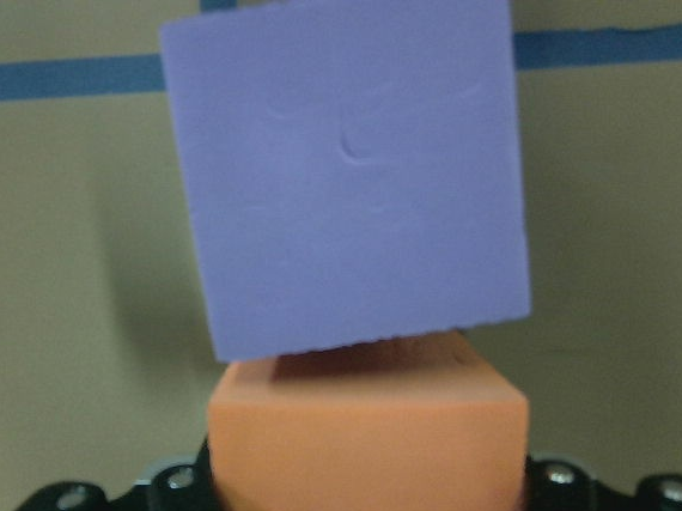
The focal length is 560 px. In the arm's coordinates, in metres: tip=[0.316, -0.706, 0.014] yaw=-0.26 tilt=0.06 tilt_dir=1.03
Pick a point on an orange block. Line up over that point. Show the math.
Orange block: at (371, 457)
Going straight down, the gripper lands at: (354, 421)
Gap right in the picture ≈ 0.000 m
Gap up in the picture ≈ 0.016 m, ignoring height (the point only appears below the landing spot because of the viewpoint)
Picture right, in the arm's axes = (cos(yaw), sin(yaw)) = (cos(-0.26), sin(-0.26)) = (0.966, -0.257)
Picture up, in the arm's axes = (-sin(yaw), cos(yaw)) = (0.257, 0.966)
Move = gap right * picture right + gap up * picture up = 0.000 * (0.966, -0.257) + 0.016 * (0.257, 0.966) = (0.004, 0.015) m
Goal = tip + move = (0.316, -0.706) + (0.004, 0.015) = (0.320, -0.691) m
Length of the move = sqrt(0.004^2 + 0.015^2) = 0.016 m
Lined up already (within 0.02 m)? 0.016 < 0.02, so yes
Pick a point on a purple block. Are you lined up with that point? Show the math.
Purple block: at (347, 138)
Going straight down, the gripper lands at: (354, 421)
Gap right in the picture ≈ -0.004 m
Gap up in the picture ≈ 0.072 m
Picture right, in the arm's axes = (cos(yaw), sin(yaw)) = (cos(-0.26), sin(-0.26)) = (0.966, -0.257)
Picture up, in the arm's axes = (-sin(yaw), cos(yaw)) = (0.257, 0.966)
Move = gap right * picture right + gap up * picture up = -0.004 * (0.966, -0.257) + 0.072 * (0.257, 0.966) = (0.015, 0.071) m
Goal = tip + move = (0.316, -0.706) + (0.015, 0.071) = (0.331, -0.635) m
Length of the move = sqrt(0.015^2 + 0.071^2) = 0.073 m
Lined up (within 0.02 m)? 0.073 >= 0.02, so no
